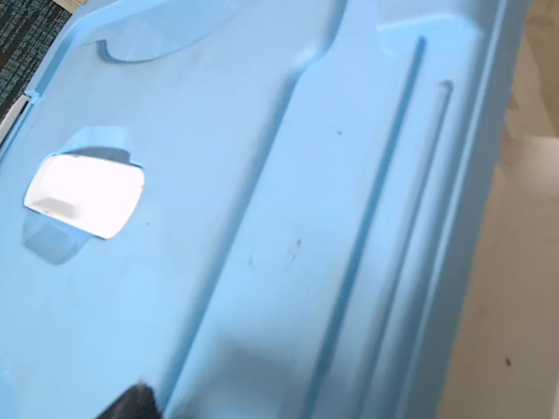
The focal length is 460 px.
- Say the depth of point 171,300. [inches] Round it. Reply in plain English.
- Seen from the camera, point 171,300 lies at a depth of 5in.
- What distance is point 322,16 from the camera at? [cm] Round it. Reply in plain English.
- In camera coordinates, point 322,16 has a depth of 13cm.
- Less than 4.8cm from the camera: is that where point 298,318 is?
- No.
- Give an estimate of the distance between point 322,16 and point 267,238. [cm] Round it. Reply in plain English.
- In the real scene, point 322,16 and point 267,238 are separated by 6cm, point to point.
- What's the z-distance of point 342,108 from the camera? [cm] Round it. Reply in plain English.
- From the lens, point 342,108 is about 11cm away.
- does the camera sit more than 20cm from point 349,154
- No.
